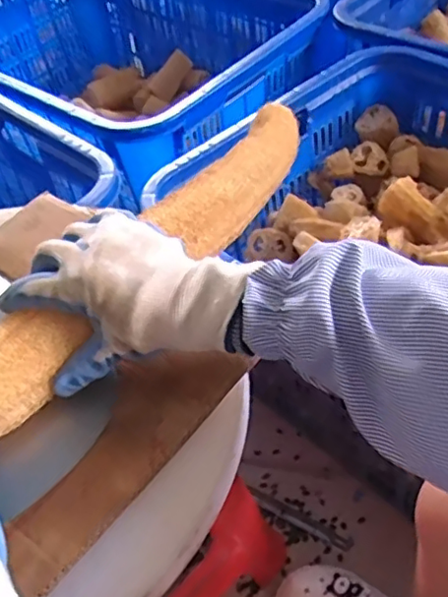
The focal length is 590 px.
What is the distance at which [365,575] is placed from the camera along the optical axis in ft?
2.728

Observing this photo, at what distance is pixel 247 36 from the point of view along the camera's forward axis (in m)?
1.442

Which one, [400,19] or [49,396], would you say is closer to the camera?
[49,396]

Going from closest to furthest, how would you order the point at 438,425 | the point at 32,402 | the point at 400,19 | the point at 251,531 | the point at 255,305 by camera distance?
the point at 438,425, the point at 255,305, the point at 32,402, the point at 251,531, the point at 400,19

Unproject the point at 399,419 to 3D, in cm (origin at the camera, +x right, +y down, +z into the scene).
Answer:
(10.6, 7.3, 34.4)

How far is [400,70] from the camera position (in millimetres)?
1003

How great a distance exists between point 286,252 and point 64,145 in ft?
1.232

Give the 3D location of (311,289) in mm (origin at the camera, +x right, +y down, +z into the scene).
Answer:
(55, -5, 362)

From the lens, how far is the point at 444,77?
3.185ft

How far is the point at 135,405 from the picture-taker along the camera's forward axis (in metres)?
0.458

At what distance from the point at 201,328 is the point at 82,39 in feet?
5.216

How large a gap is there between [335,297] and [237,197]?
18.5 cm

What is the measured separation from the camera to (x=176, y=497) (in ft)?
1.355

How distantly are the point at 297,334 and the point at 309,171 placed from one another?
2.377ft

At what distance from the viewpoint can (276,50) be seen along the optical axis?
112.6cm

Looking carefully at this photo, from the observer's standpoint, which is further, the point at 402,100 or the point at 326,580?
the point at 402,100

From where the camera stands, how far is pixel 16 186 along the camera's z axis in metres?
1.176

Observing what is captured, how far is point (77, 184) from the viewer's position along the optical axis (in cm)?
98.1

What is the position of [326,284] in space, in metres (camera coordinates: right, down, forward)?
(0.064, -0.008, 0.360)

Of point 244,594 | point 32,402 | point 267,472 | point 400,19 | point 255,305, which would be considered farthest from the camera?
point 400,19

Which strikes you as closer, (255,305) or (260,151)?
(255,305)

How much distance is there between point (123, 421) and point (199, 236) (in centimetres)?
15.8

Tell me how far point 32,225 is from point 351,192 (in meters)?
0.574
